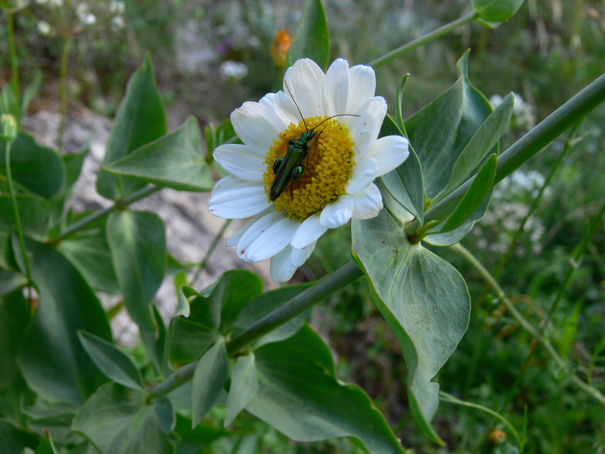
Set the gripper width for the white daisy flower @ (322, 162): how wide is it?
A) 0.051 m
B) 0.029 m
B
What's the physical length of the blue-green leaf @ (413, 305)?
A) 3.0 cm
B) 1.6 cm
A
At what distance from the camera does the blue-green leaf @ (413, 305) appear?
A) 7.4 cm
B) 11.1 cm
A
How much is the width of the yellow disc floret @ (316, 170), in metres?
0.014 m
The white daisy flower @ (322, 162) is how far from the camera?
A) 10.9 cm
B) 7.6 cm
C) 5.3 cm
B
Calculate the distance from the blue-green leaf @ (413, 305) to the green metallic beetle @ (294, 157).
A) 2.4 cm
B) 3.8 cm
A
